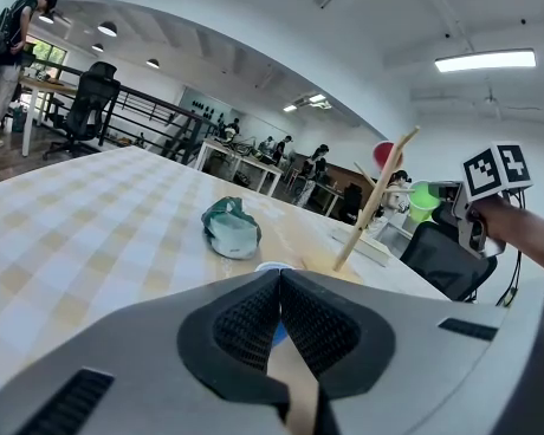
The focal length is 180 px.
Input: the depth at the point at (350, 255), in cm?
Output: 55.8 cm
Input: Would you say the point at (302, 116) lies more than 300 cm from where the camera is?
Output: yes
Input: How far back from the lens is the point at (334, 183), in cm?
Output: 487.0 cm
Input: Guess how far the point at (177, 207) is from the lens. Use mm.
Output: 375 mm
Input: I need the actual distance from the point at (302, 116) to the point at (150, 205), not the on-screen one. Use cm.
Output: 561.4 cm
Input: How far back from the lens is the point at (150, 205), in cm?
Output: 32.9 cm
